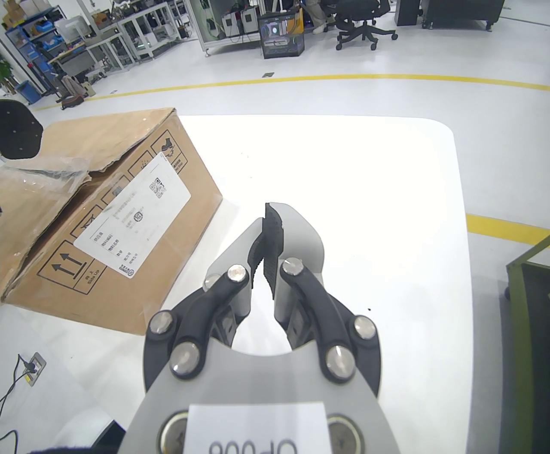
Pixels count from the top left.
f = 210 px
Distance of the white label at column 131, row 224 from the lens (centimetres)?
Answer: The depth is 21.8 cm.
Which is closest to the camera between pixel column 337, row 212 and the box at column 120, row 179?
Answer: Closer: the box at column 120, row 179
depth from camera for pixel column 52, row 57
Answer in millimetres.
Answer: 3449 mm from the camera.
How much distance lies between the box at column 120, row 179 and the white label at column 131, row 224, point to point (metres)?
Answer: They're about 0.048 m apart.
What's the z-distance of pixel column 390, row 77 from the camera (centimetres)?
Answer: It's 173.4 cm away.
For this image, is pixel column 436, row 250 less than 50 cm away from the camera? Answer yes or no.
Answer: yes
